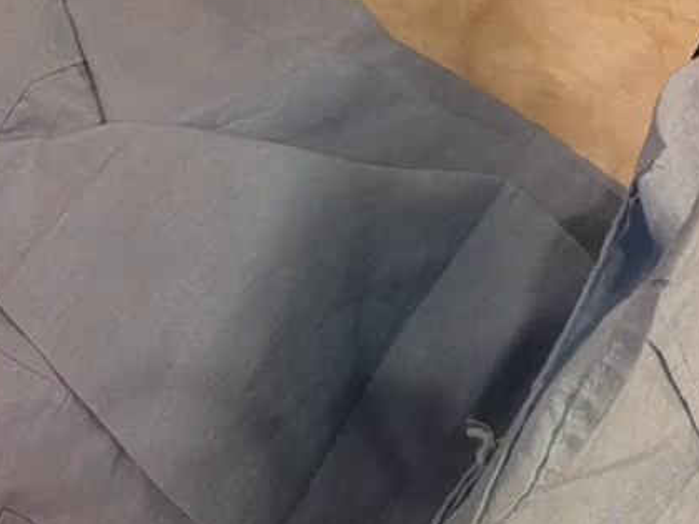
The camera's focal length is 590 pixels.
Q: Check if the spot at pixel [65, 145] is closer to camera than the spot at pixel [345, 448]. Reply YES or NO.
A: NO
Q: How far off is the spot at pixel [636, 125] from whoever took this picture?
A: 0.273 meters
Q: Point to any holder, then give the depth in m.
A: Not in frame
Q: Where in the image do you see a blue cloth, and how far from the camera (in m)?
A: [217, 278], 0.186 meters
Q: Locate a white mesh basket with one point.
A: Not in the image
